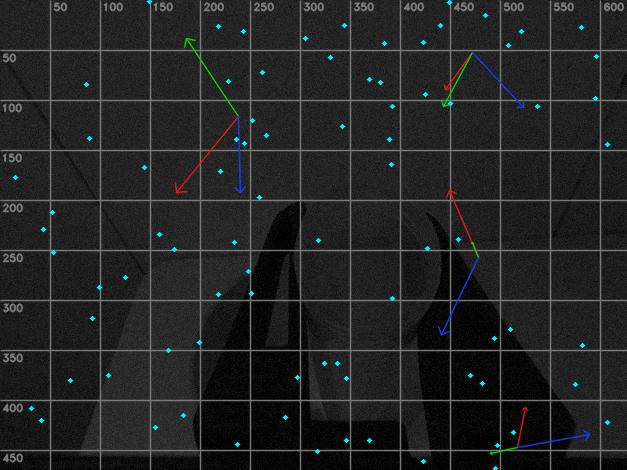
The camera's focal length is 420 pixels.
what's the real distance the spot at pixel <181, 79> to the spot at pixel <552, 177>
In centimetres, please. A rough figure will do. 29
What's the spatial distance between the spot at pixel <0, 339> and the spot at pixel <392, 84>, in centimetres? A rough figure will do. 57
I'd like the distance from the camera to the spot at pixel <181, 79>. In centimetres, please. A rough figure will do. 28
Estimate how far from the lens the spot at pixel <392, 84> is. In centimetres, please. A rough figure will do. 28
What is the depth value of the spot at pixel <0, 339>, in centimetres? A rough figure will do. 54
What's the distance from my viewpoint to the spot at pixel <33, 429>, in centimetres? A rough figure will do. 81
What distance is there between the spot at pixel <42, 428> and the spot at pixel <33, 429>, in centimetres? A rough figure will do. 2
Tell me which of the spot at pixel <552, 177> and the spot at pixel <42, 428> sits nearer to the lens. spot at pixel <552, 177>
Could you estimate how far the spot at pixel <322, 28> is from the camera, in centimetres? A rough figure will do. 25
